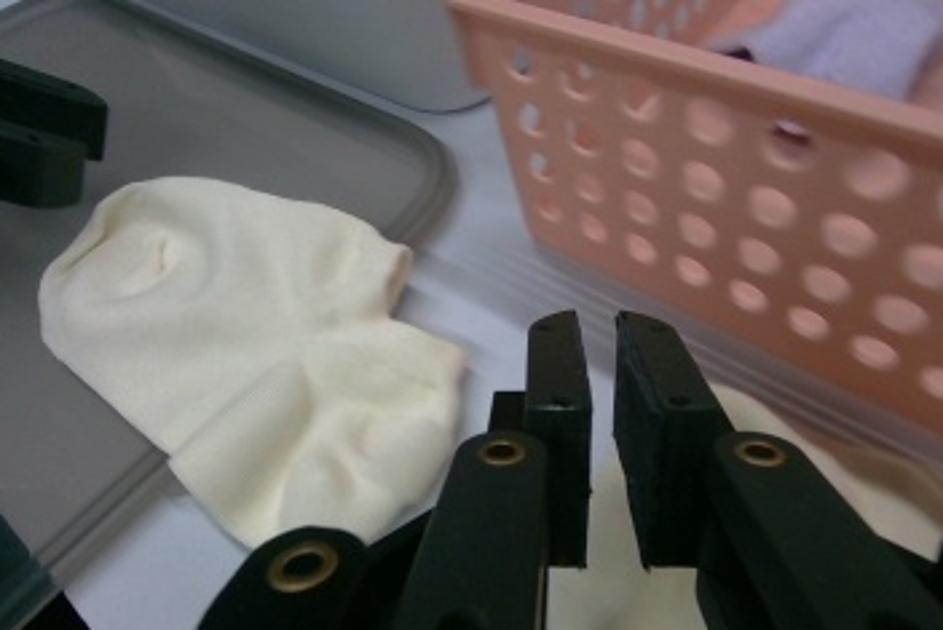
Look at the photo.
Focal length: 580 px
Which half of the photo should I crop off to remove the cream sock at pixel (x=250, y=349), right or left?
left
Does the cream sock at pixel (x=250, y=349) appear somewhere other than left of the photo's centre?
no
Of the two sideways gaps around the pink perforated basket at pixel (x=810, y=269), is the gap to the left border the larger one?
yes
